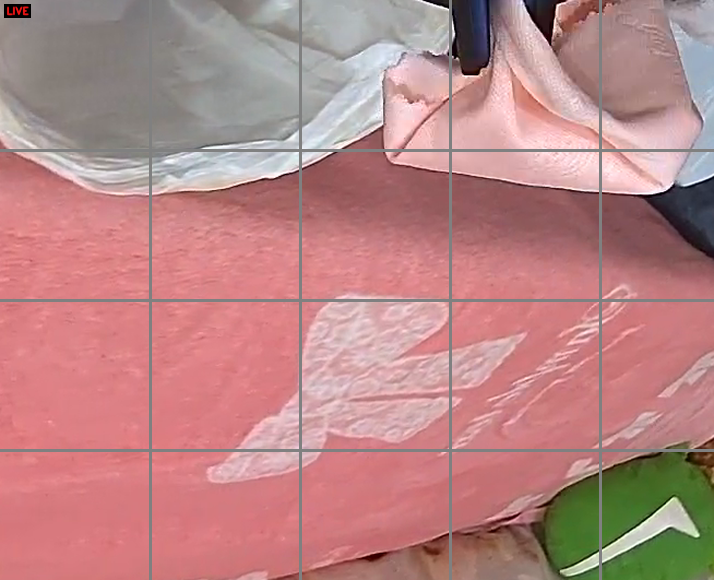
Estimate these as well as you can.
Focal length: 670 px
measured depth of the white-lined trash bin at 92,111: 338 millimetres
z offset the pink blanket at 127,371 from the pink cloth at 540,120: 324 millimetres
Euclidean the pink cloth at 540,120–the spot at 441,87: 19 millimetres
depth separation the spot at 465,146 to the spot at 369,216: 309 millimetres
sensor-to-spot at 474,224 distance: 489 millimetres
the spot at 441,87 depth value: 119 millimetres
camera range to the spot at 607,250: 583 millimetres
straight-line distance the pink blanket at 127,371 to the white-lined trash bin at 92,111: 177 millimetres
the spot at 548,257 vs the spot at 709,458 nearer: the spot at 548,257
